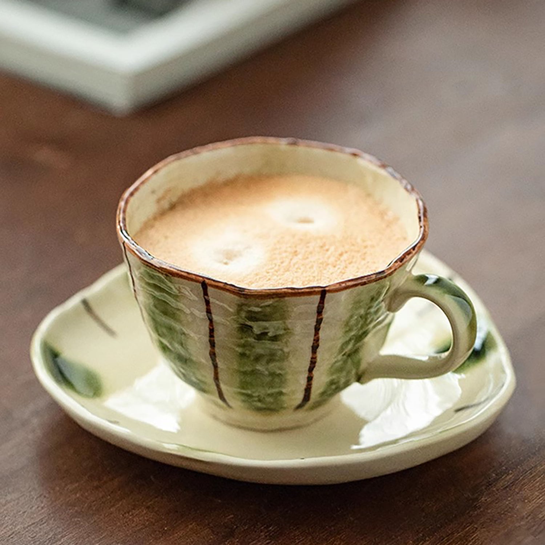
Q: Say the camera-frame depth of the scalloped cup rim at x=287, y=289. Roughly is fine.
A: 42 cm
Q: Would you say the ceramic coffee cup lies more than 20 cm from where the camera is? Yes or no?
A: yes
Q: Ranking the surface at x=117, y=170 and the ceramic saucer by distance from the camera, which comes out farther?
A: the surface at x=117, y=170
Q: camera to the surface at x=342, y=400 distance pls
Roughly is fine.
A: 48 cm
